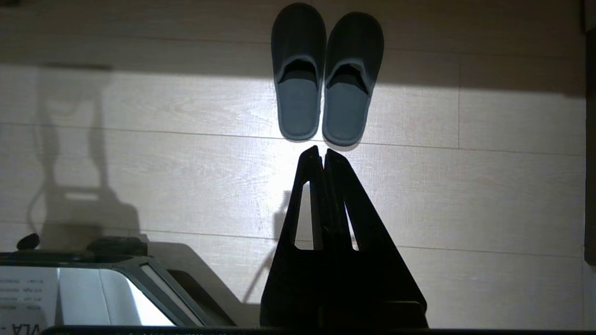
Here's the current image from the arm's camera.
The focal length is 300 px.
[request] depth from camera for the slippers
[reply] 565mm.
